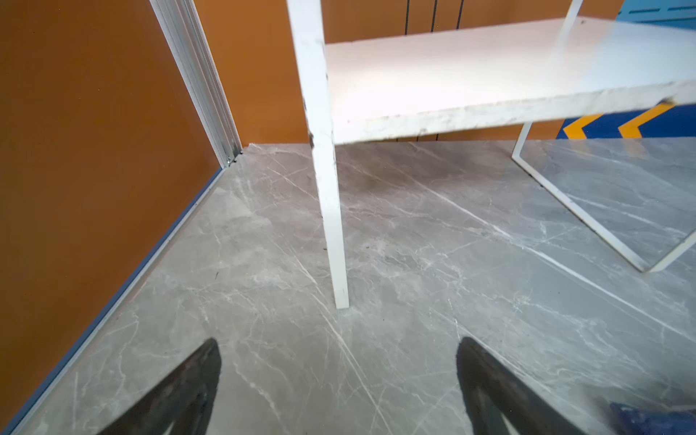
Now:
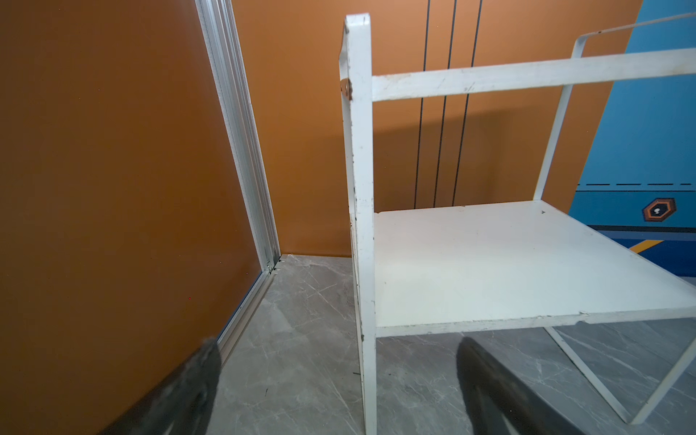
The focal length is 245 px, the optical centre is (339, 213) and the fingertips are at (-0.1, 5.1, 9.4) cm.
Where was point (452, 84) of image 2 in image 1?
out of view
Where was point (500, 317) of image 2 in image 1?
[539, 96]
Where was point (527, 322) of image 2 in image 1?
[583, 101]
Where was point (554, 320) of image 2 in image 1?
[628, 95]
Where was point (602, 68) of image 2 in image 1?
out of view
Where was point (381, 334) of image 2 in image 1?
[345, 139]
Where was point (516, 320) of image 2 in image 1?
[567, 99]
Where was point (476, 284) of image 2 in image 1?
[495, 76]
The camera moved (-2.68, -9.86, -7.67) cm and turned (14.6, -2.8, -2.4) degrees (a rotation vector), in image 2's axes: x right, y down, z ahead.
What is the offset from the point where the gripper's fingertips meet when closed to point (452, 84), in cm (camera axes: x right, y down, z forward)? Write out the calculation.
Same point in image 1: out of view, so can't triangulate
Estimated depth ≈ 12.5 cm
Right of the camera ≈ 5.8 cm
Down from the camera ≈ -6.2 cm
Offset = (right, down, depth) - fingertips = (5.8, -6.2, 12.5) - (-0.1, 5.1, 9.4) = (5.9, -11.3, 3.1) cm
Is that point where the fingertips would close? no
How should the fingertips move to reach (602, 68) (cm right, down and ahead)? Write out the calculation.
Same point in image 1: out of view, so can't triangulate
Estimated depth ≈ 12.3 cm
Right of the camera ≈ 13.3 cm
Down from the camera ≈ -6.8 cm
Offset = (right, down, depth) - fingertips = (13.3, -6.8, 12.3) - (-0.1, 5.1, 9.4) = (13.4, -11.9, 2.9) cm
Is that point where the fingertips would close? no
